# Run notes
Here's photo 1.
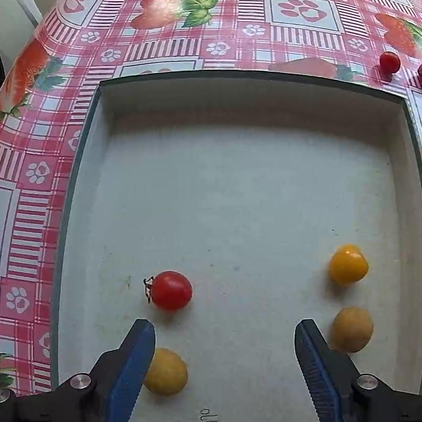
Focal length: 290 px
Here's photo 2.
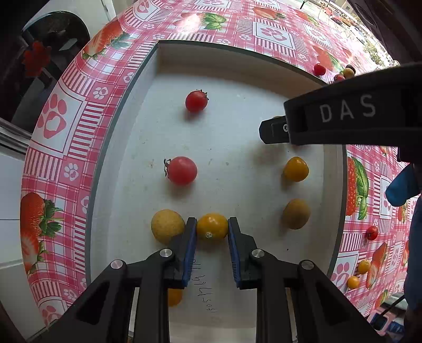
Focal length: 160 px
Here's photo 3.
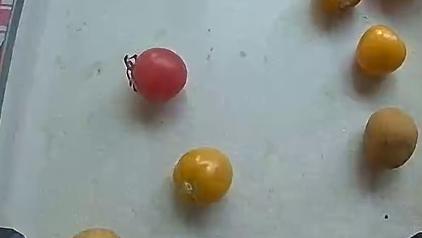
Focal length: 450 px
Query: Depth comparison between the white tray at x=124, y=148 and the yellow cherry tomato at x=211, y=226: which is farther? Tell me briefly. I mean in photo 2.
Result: Looks like the white tray.
